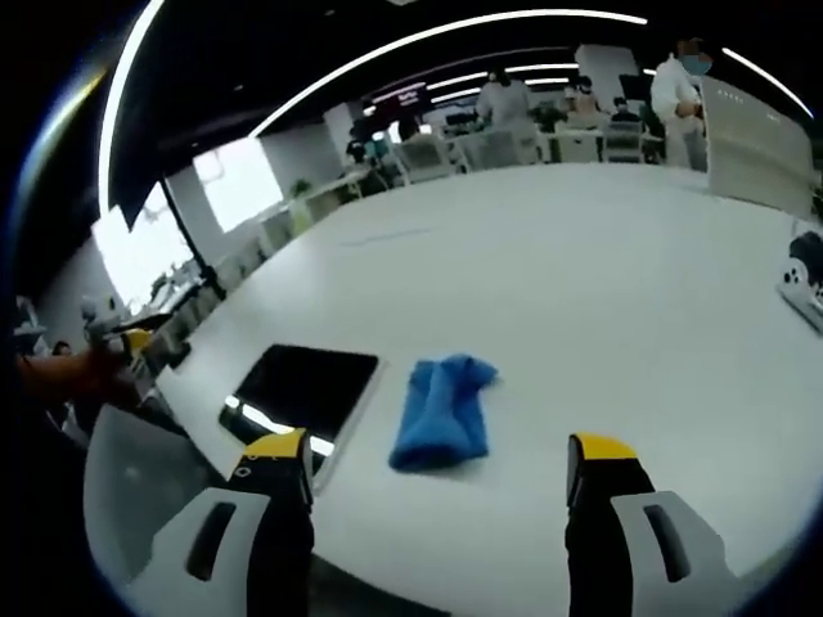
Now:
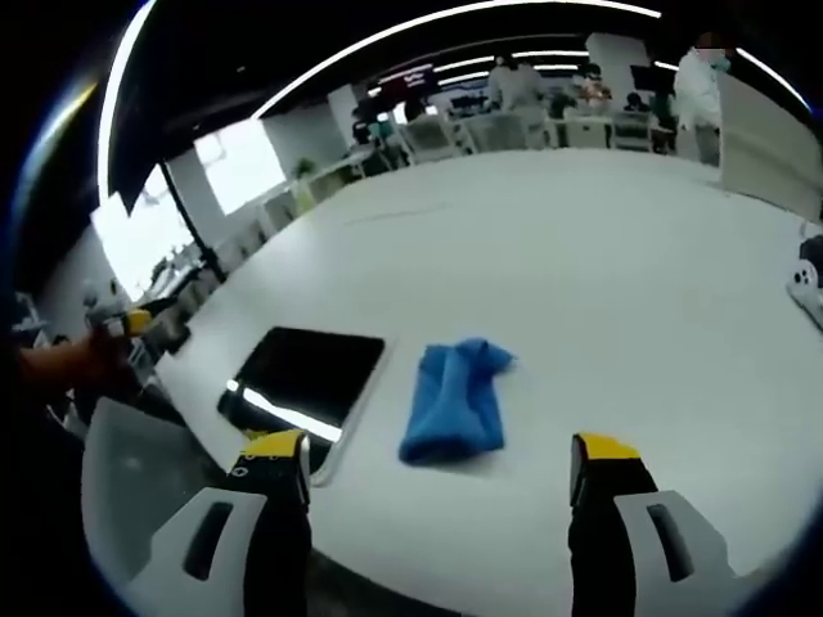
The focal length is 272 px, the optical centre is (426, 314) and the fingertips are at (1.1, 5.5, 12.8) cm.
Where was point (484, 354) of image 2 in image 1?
[468, 369]
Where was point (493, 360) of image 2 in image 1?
[477, 375]
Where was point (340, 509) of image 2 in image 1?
[334, 516]
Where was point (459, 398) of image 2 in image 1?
[445, 409]
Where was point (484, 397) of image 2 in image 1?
[468, 409]
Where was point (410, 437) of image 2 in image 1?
[400, 446]
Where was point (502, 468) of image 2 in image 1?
[487, 474]
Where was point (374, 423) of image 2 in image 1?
[367, 434]
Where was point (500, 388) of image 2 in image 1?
[485, 400]
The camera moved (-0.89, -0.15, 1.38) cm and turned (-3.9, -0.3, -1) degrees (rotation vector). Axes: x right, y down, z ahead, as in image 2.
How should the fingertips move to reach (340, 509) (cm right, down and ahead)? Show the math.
In image 1: (334, 516)
Lens distortion: too large to triangulate
Estimated depth ≈ 15.9 cm
Right of the camera ≈ -6.5 cm
Down from the camera ≈ 14.8 cm
From the fingertips = (right, down, depth) - fingertips = (-6.5, 14.8, 15.9) - (1.1, 5.5, 12.8) = (-7.6, 9.3, 3.1) cm
Is that point where the fingertips would close? no
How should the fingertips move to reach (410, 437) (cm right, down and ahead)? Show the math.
In image 1: (400, 446)
Lens distortion: too large to triangulate
Estimated depth ≈ 16.4 cm
Right of the camera ≈ -1.0 cm
Down from the camera ≈ 8.1 cm
From the fingertips = (right, down, depth) - fingertips = (-1.0, 8.1, 16.4) - (1.1, 5.5, 12.8) = (-2.1, 2.6, 3.6) cm
Is that point where the fingertips would close? no
